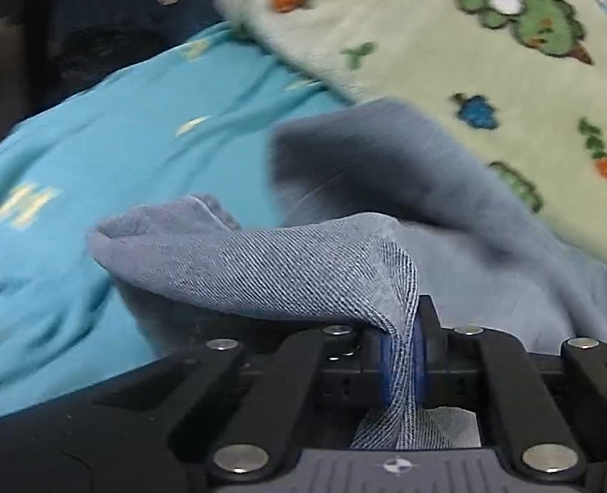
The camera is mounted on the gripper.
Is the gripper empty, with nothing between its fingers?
No, it's holding fabric
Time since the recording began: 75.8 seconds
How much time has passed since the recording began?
75.8 seconds
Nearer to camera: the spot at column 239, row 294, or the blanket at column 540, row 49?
Pretty sure it's the spot at column 239, row 294.
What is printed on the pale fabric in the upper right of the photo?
It has colourful cartoon-like shapes in green, blue and orange.
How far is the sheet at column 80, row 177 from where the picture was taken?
Somewhere near 41.7 cm.
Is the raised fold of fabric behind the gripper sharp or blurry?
Blurry
